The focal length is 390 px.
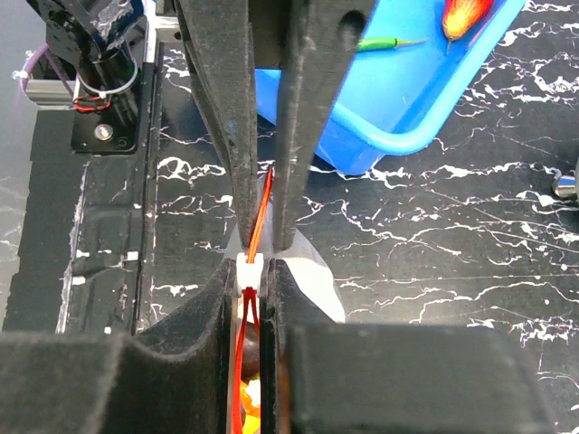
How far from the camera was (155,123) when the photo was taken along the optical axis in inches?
17.30

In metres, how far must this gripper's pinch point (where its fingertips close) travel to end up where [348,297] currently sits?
0.267

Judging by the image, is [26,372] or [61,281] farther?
[61,281]

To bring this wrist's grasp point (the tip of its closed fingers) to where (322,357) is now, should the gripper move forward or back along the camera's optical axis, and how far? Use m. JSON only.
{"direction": "back", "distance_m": 0.117}

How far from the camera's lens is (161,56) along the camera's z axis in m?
0.473

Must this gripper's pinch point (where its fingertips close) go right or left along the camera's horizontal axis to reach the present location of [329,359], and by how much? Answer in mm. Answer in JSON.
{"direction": "right", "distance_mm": 17}

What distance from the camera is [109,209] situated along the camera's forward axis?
400mm

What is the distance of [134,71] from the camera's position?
43.6cm

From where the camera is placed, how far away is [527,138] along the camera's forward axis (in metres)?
0.496

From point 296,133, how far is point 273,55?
0.044 metres

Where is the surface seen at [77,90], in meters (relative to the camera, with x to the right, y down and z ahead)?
(-0.239, -0.142, 0.430)

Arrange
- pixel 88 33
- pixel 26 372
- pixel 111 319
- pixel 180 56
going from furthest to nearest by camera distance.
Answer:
pixel 180 56, pixel 111 319, pixel 88 33, pixel 26 372

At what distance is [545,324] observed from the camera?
0.414 metres

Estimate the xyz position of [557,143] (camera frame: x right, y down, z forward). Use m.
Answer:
(0.333, -0.092, 0.498)

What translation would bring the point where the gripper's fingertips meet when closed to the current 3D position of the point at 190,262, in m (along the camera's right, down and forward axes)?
(-0.086, 0.027, 0.241)

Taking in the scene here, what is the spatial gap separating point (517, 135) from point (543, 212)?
0.102 metres

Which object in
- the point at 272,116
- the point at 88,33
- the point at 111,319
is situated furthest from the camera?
the point at 272,116

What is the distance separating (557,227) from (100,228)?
0.503m

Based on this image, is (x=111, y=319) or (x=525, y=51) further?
(x=525, y=51)

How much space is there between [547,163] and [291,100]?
0.483 meters

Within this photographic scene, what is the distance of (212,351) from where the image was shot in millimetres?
67

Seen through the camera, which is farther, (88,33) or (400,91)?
(400,91)

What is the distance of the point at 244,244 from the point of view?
142 mm

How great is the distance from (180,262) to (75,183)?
143 mm

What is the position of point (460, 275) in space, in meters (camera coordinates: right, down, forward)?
(0.180, 0.062, 0.421)

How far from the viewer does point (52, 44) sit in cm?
35.8

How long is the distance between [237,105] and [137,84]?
1.276ft
